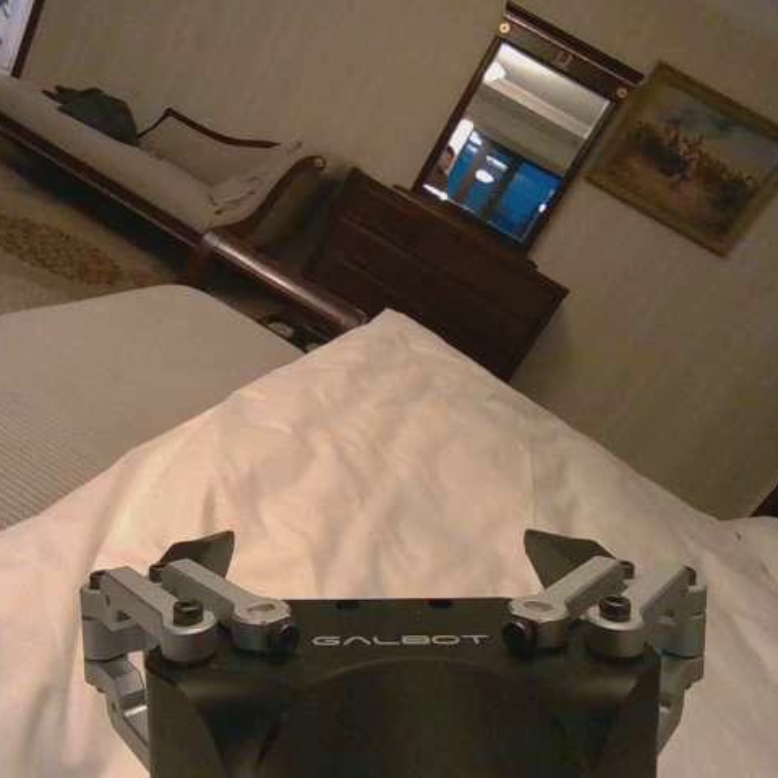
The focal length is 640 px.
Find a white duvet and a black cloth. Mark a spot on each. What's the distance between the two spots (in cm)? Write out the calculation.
White duvet: at (378, 469), depth ~ 77.4 cm
Black cloth: at (104, 112), depth ~ 324.1 cm
Offset in the image plane ~ 200.5 cm
Depth offset = 324.1 - 77.4 = 246.7 cm
Total distance = sqrt(offset in the image plane**2 + depth offset**2) = sqrt(200.5**2 + 246.7**2) = 317.9 cm
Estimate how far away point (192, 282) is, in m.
1.648
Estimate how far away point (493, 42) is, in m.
3.031
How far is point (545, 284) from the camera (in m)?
2.862
